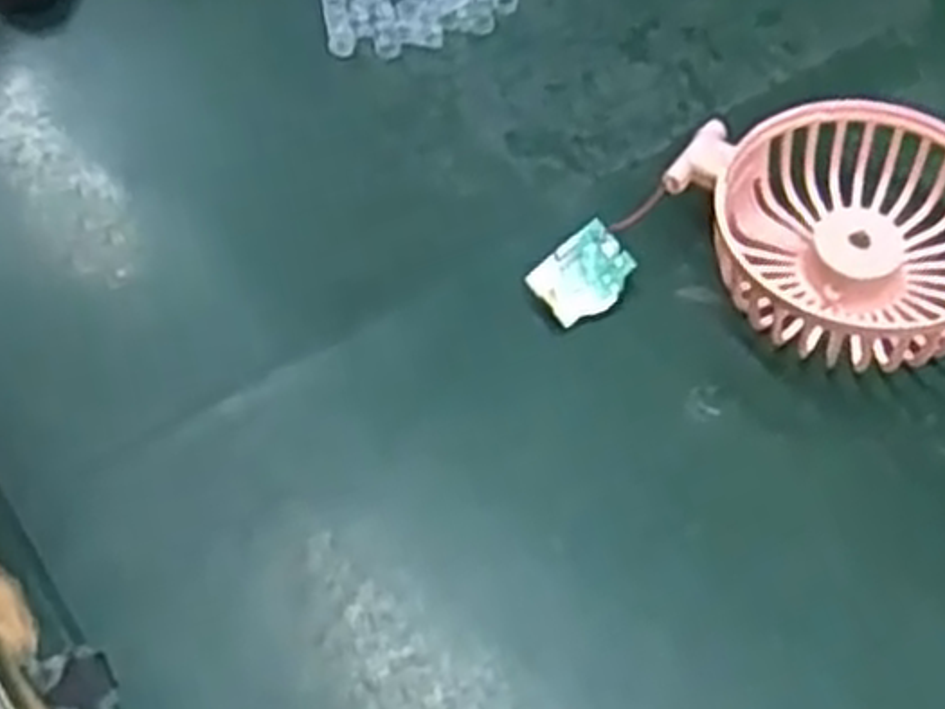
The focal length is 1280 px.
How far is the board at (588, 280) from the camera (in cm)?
39.5
